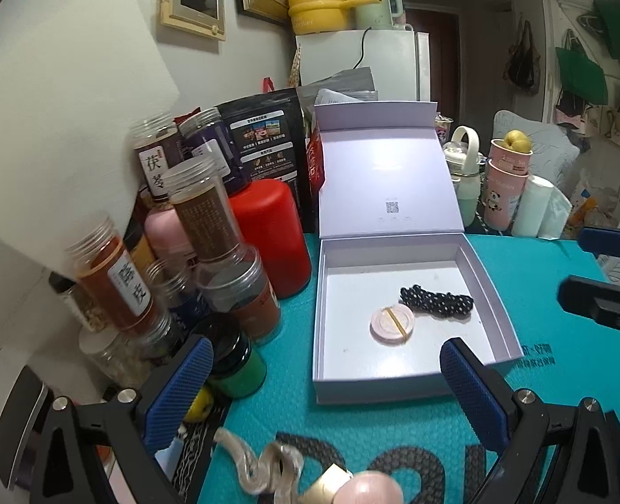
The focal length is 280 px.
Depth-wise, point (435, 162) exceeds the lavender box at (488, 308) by 126 mm.
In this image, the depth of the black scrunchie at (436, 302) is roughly 320 mm.
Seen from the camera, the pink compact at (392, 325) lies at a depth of 314 mm.
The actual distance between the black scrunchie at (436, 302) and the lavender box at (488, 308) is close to 71 mm.
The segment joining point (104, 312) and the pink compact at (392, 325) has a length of 319 mm.
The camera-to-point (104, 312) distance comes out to 205 mm.
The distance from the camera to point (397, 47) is 771 mm.
